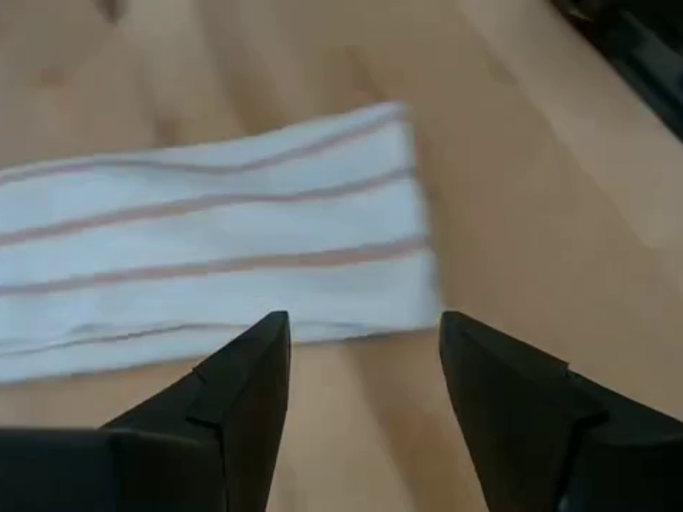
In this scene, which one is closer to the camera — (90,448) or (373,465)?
(90,448)

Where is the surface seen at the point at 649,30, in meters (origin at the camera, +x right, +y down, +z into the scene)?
(0.146, -0.107, 0.222)

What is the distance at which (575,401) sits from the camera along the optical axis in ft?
0.212

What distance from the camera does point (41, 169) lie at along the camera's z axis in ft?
0.875

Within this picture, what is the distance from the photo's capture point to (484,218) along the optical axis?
223mm

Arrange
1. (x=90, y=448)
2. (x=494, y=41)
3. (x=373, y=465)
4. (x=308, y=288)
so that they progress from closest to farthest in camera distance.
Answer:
1. (x=90, y=448)
2. (x=373, y=465)
3. (x=308, y=288)
4. (x=494, y=41)

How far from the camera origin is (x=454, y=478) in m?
0.183

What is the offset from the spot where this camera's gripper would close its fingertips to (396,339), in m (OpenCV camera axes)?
(0.018, 0.017, 0.098)

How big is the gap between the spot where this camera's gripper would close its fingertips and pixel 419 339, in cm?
10.2

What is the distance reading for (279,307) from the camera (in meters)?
0.218

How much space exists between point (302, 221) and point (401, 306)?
67mm

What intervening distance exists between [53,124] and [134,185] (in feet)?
0.274

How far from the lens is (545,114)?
23.9 cm

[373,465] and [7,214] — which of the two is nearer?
[373,465]

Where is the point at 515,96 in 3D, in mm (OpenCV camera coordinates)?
(91, -84, 245)

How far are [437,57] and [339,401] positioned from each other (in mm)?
194

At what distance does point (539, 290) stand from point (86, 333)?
21.9 cm

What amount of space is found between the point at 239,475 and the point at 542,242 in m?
0.187

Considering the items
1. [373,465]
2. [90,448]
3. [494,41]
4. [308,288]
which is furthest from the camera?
[494,41]

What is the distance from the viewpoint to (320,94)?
0.263 meters

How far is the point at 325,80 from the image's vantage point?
0.267m

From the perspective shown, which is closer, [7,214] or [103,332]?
[103,332]

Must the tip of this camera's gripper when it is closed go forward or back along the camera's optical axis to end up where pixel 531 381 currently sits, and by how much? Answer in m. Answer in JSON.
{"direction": "back", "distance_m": 0.039}

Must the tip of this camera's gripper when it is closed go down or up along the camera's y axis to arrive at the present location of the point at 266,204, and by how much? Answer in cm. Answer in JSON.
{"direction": "up", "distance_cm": 4.7}

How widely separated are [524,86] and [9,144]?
0.311 meters

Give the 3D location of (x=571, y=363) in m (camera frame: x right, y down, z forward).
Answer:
(0.096, 0.045, 0.194)

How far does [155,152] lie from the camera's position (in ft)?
0.868
